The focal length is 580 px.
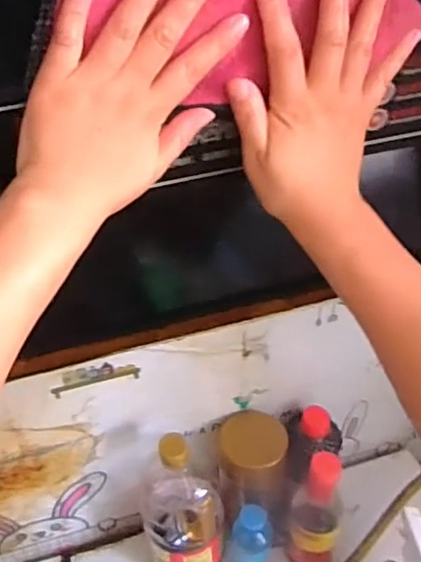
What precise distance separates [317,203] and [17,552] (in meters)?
0.74

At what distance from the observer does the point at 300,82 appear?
0.36m

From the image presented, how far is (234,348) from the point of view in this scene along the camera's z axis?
682 mm

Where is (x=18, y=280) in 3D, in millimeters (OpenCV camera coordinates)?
(-103, 0, 307)

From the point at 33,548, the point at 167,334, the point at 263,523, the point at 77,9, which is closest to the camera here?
the point at 77,9

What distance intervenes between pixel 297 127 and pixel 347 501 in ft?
2.33

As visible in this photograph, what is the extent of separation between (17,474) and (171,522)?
0.660 feet

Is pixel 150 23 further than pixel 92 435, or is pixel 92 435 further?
pixel 92 435

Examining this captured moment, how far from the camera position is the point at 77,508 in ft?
2.68

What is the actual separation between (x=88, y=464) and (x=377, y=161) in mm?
580

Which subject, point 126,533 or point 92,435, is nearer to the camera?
point 92,435

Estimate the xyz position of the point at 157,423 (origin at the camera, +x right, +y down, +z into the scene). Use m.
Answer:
(-0.068, 0.181, 0.741)

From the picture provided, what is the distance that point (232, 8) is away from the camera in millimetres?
341

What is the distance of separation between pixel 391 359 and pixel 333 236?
0.08 meters

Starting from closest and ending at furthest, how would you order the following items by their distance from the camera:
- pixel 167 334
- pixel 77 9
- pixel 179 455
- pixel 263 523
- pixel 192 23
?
pixel 77 9 → pixel 192 23 → pixel 167 334 → pixel 179 455 → pixel 263 523

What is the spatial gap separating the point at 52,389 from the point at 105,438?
0.13 metres

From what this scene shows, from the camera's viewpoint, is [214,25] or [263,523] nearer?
[214,25]

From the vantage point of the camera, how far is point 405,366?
1.177 feet

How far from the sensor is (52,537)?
2.757ft

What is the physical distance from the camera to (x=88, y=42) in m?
0.32

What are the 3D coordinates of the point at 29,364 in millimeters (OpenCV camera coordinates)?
(-165, 76, 523)

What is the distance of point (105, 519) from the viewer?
85.7cm

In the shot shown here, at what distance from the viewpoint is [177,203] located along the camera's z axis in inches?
36.06
